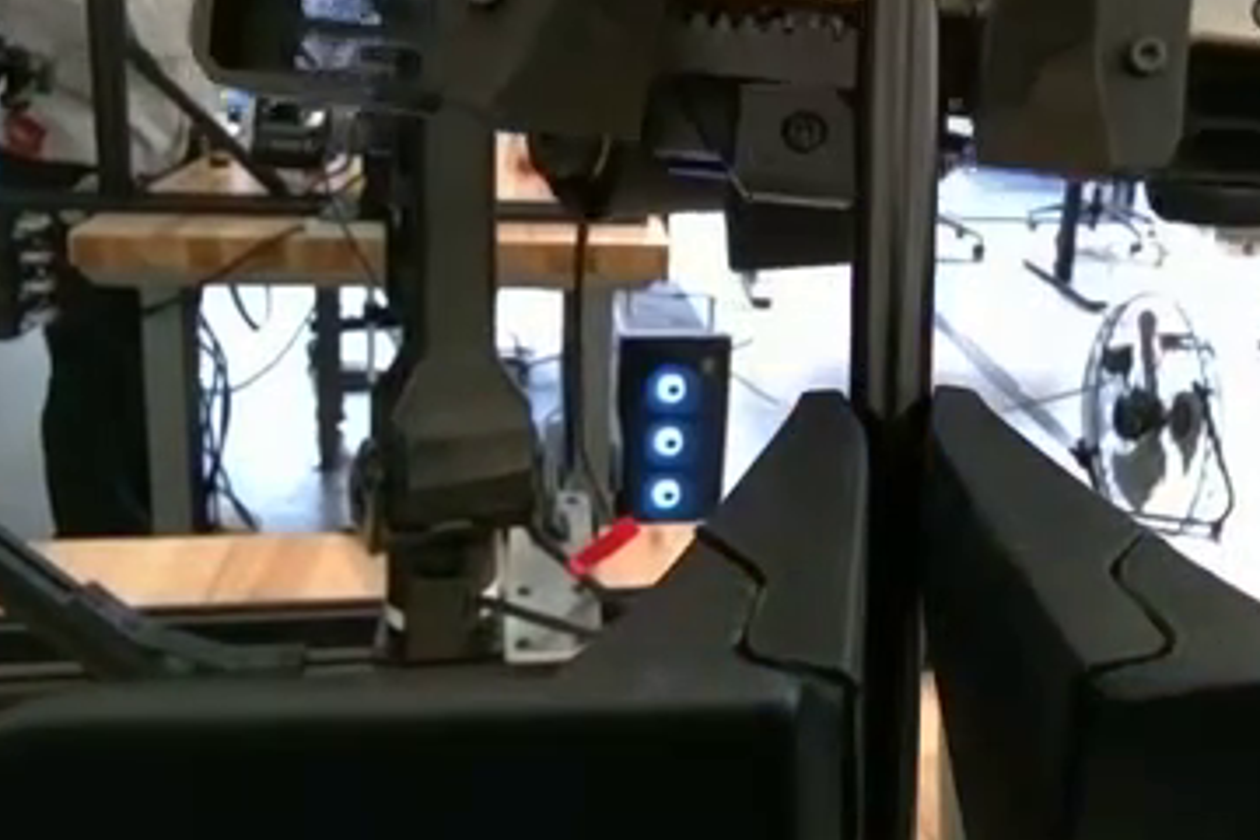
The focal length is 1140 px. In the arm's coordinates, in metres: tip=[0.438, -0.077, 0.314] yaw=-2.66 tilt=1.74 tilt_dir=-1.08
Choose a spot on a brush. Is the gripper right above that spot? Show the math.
Brush: at (894, 162)
Where the gripper would land: (910, 451)
Error right in the image ~ -0.003 m
Error up in the image ~ -0.001 m
Image right, in the arm's axes = (cos(yaw), sin(yaw)) = (cos(-2.66), sin(-2.66)) = (-0.886, -0.463)
Image up, in the arm's axes = (-sin(yaw), cos(yaw)) = (0.463, -0.886)
Move = error right * image right + error up * image up = -0.003 * (-0.886, -0.463) + (-0.001) * (0.463, -0.886) = (0.002, 0.002) m
Goal = tip + move = (0.438, -0.077) + (0.002, 0.002) = (0.440, -0.075) m
Distance to move = sqrt(0.002**2 + 0.002**2) = 0.003 m
Lined up (within 0.02 m)? 0.003 < 0.02, so yes
